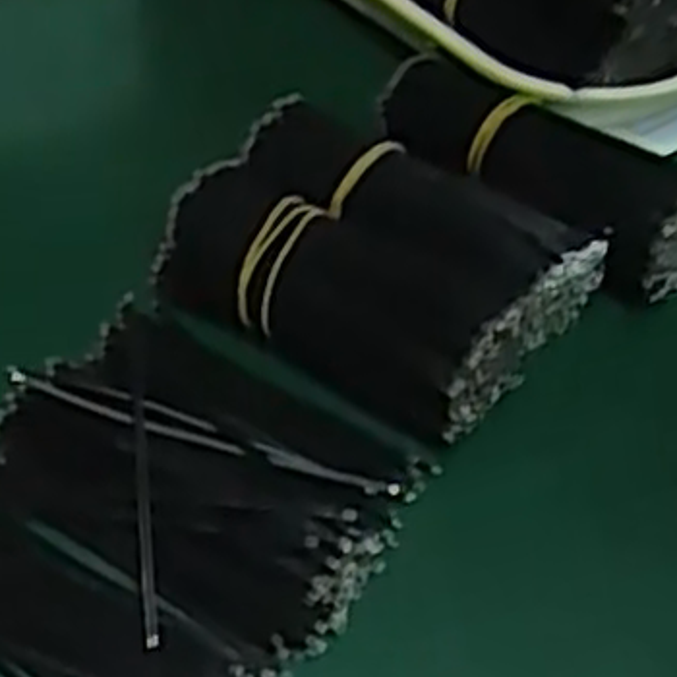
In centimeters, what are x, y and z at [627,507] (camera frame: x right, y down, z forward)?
(7.1, 4.2, 34.9)

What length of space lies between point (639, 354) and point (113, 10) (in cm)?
26.4

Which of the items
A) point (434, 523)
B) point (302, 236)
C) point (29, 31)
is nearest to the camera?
point (434, 523)

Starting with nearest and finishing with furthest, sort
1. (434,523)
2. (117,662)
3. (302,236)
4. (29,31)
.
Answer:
(117,662) → (434,523) → (302,236) → (29,31)

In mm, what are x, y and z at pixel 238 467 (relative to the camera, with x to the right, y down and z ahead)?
(-24, 32, 340)

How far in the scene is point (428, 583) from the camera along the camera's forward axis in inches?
12.96

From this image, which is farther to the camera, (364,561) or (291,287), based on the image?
(291,287)

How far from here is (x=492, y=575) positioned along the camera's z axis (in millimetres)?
330

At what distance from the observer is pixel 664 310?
0.40 m

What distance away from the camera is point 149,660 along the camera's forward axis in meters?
0.31

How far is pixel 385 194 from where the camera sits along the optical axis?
0.39 m

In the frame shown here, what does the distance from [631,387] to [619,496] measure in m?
0.04

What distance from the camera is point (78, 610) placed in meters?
0.32

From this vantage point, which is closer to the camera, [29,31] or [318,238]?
[318,238]

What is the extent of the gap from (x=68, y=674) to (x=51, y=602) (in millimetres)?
21

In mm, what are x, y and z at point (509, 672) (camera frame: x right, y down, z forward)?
(38, 74, 310)

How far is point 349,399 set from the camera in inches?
14.25

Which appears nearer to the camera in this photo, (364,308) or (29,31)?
(364,308)

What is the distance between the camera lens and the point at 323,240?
1.243 feet

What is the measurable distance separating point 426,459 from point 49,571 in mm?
98

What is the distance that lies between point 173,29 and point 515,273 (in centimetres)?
23.8

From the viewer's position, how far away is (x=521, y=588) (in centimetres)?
32.8
